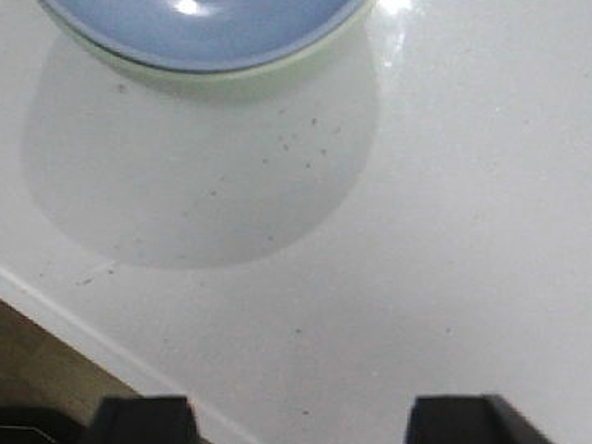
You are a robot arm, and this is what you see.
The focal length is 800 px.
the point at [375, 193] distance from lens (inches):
12.0
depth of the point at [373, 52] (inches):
12.7
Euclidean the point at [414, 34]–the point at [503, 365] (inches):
5.3
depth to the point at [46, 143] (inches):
12.4
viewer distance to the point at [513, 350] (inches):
11.3
